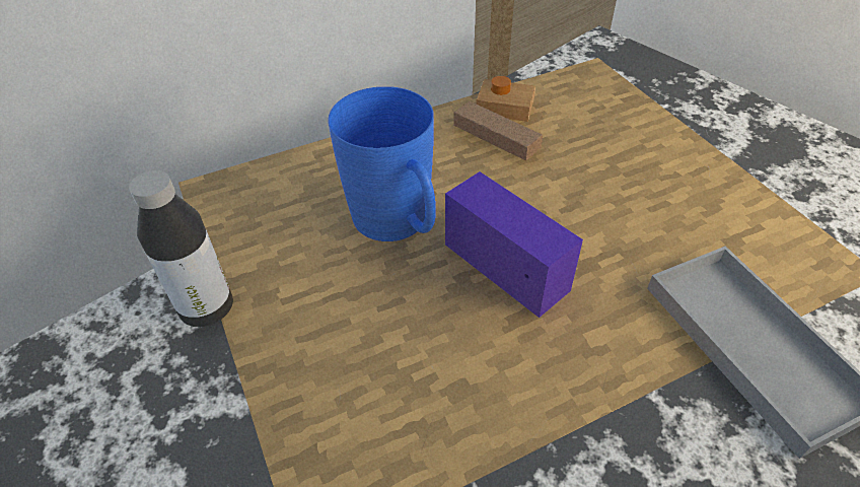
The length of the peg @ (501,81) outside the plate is 1.2 cm.
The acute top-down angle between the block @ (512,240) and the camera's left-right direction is 48°.
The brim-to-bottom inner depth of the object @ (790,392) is 1.7 cm.
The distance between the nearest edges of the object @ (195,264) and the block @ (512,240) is 21.3 cm.
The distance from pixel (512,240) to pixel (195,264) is 26.8 cm.
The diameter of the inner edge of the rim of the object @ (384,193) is 9.5 cm.
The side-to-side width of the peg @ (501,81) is 2.4 cm.
